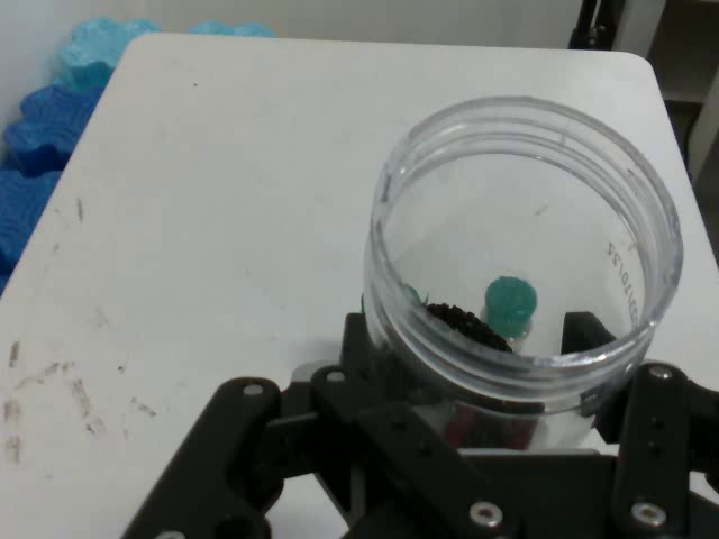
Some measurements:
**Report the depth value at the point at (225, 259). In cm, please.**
About 58.8 cm from the camera.

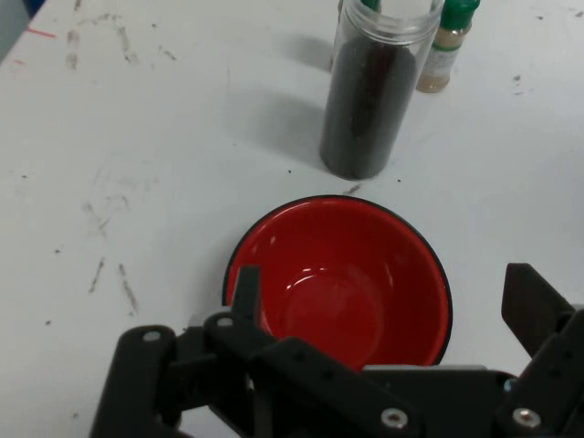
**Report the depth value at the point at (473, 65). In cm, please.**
About 56.2 cm from the camera.

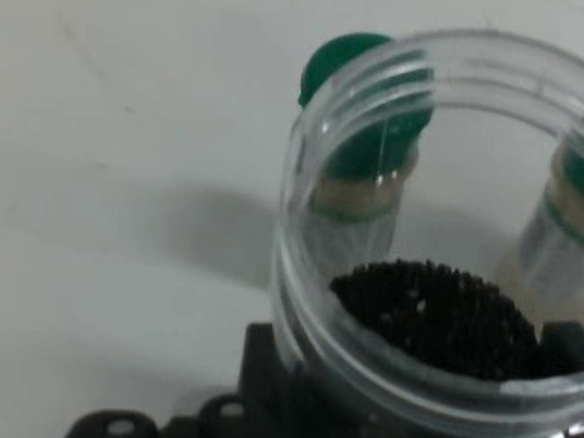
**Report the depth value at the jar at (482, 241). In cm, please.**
About 34.8 cm from the camera.

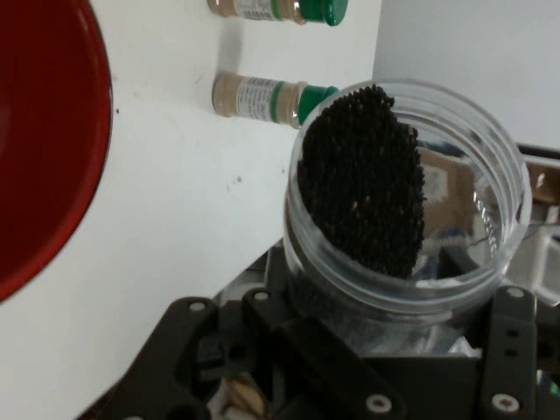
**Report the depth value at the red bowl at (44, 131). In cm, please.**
About 25.1 cm from the camera.

